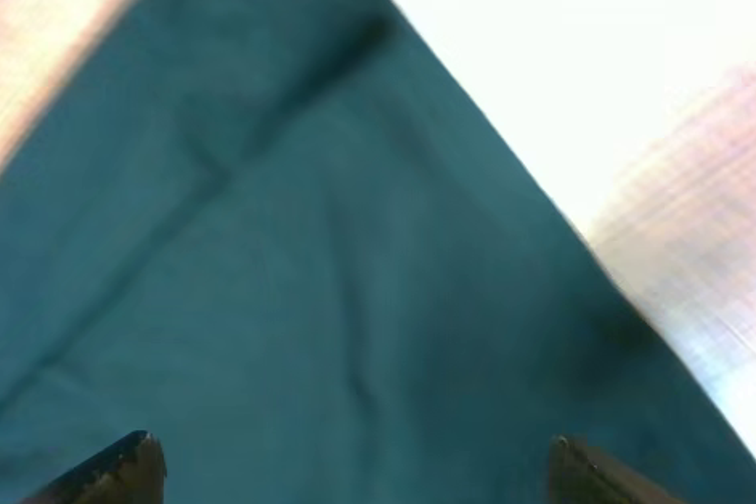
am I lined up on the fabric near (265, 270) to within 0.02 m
No
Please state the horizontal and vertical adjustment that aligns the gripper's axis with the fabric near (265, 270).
Left: 0.042 m / down: 0.032 m
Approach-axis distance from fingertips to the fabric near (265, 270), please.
0.154 m
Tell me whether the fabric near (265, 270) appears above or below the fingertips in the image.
Above
